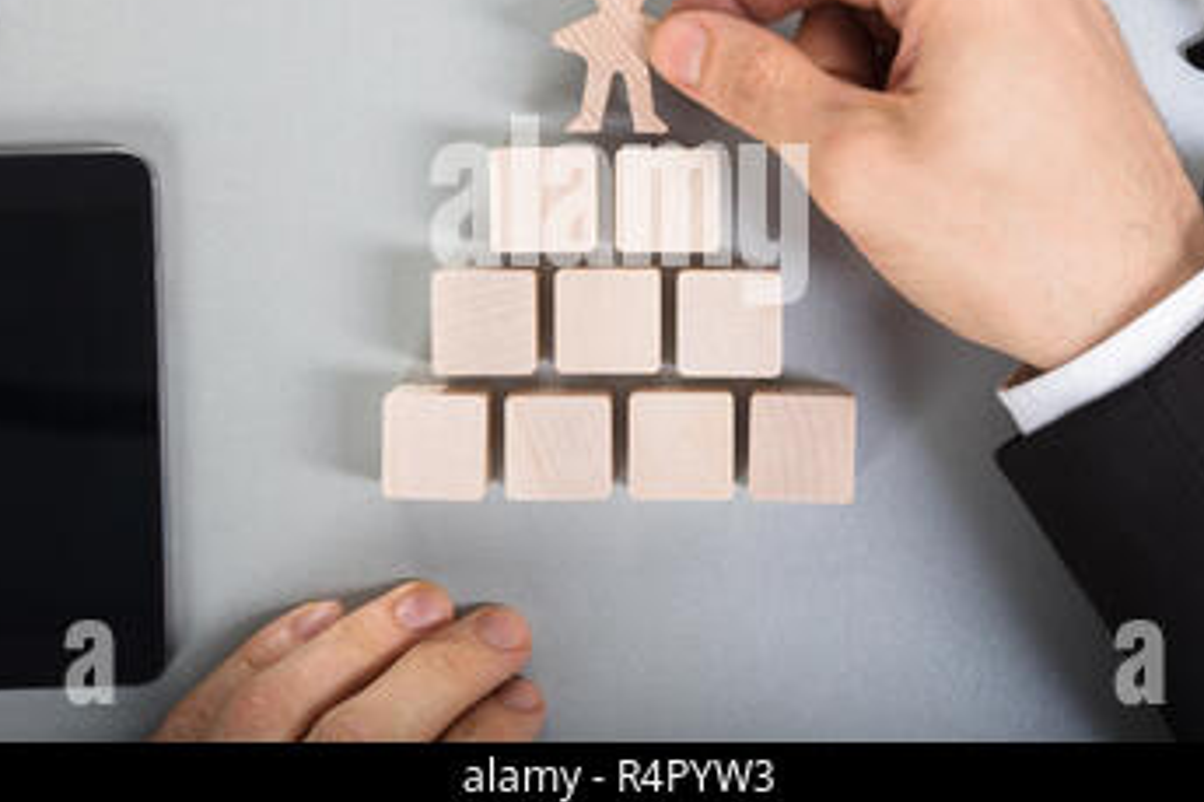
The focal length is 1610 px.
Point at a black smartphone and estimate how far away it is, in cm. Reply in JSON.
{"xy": [22, 418], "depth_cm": 43.1}
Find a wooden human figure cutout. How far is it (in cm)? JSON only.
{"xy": [614, 47], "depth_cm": 41.2}
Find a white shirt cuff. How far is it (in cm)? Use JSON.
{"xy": [1153, 323], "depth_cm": 38.4}
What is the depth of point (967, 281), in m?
0.391
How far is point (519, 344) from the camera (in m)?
0.406
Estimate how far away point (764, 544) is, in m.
0.442
